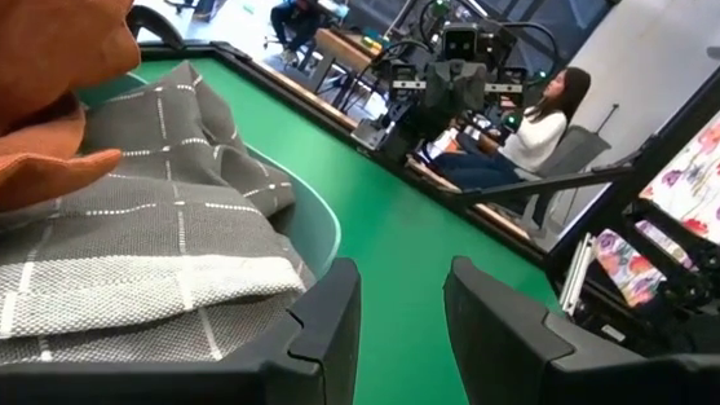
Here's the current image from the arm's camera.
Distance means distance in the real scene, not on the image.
What is the Euclidean distance between the spot at pixel (353, 149) and the spot at pixel (397, 238)?
27.1 cm.

The spot at pixel (665, 338) and the spot at pixel (397, 238): which is further from the camera?
The spot at pixel (665, 338).

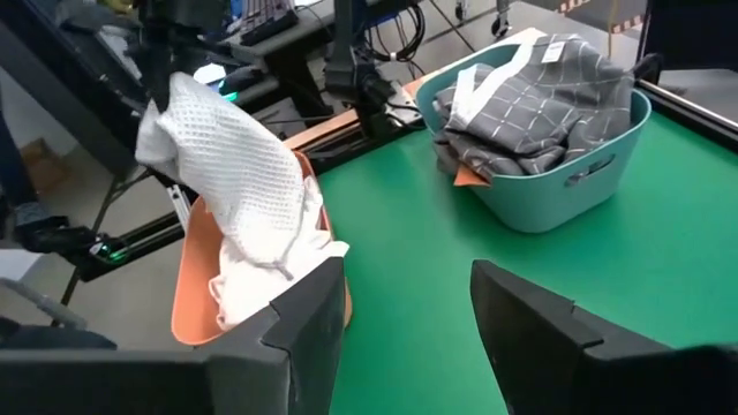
What is the Euclidean distance between the spot at pixel (645, 99) and the spot at pixel (388, 281)?
35.8 cm.

The spot at pixel (195, 58) and the spot at pixel (279, 332): which is further from the camera?
The spot at pixel (195, 58).

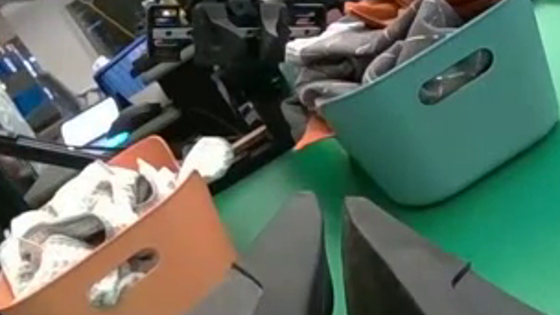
What is the Euclidean distance between the spot at pixel (28, 65) and the spot at pixel (231, 111)?
475.3 cm.

The spot at pixel (529, 293) and the spot at pixel (231, 111): which is further from the camera?
The spot at pixel (231, 111).

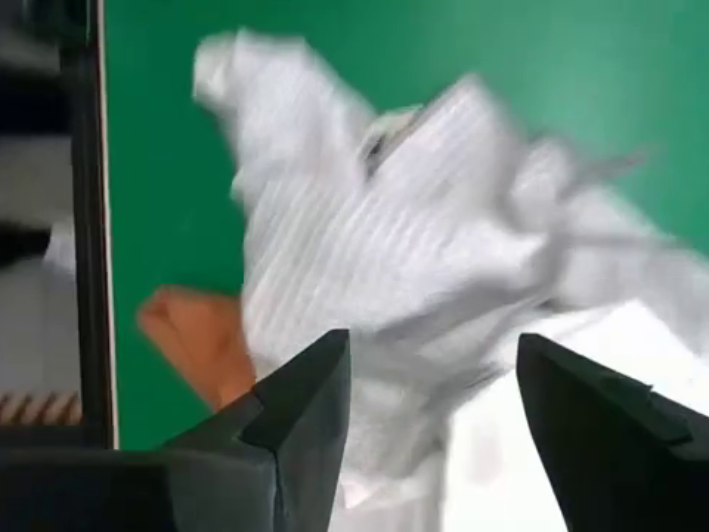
What is the Euclidean distance between the spot at pixel (665, 432) and the spot at pixel (461, 362)?
18.8 cm.

The spot at pixel (3, 186) and the spot at pixel (665, 432): which is further from the camera?
The spot at pixel (3, 186).

